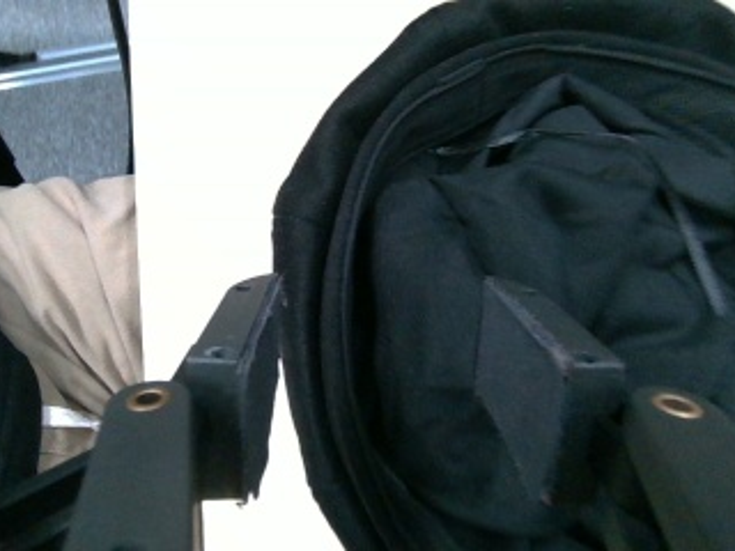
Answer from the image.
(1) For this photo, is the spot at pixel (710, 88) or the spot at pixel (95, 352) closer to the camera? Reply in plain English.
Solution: The spot at pixel (710, 88), I think.
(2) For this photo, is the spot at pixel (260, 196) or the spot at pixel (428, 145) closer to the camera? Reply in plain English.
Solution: The spot at pixel (428, 145), I think.
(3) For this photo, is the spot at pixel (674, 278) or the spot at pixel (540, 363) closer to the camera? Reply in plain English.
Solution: The spot at pixel (540, 363), I think.
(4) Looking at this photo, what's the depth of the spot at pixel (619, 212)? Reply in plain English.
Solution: Depth: 169 millimetres.
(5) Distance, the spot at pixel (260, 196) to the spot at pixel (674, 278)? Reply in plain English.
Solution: About 161 millimetres, straight-line.
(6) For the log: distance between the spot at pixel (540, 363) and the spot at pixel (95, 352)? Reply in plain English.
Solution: My estimate is 294 millimetres.
